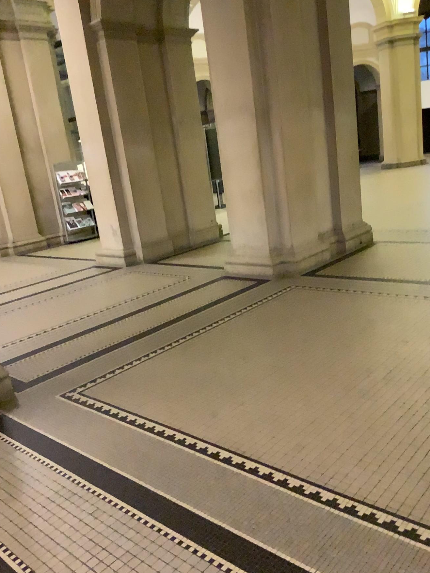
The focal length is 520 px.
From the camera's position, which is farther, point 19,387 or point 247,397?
point 19,387

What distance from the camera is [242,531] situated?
1975 mm

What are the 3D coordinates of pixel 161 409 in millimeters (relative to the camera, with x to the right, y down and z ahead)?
(-309, 717, 3028)

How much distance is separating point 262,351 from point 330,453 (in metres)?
1.36

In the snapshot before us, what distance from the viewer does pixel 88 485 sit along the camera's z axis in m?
2.39

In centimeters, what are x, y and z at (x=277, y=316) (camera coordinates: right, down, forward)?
(52, 25, 433)

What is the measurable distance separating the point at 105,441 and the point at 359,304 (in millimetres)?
2514

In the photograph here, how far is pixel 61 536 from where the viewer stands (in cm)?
208

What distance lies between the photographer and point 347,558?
5.83ft

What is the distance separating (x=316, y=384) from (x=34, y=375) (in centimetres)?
203

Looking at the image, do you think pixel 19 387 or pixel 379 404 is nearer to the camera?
pixel 379 404

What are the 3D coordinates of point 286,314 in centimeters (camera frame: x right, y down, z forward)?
(60, 23, 435)

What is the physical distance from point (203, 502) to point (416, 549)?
2.73ft

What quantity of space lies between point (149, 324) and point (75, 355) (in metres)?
0.75

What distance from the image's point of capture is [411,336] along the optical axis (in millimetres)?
3575

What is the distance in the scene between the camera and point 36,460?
2642 millimetres

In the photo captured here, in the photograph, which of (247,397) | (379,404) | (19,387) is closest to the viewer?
(379,404)

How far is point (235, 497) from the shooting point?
218cm

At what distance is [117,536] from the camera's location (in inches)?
80.2

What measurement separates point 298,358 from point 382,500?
4.84 ft

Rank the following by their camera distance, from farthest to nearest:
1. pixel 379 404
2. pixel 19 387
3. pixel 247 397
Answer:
pixel 19 387 → pixel 247 397 → pixel 379 404

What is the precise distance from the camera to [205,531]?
6.55ft
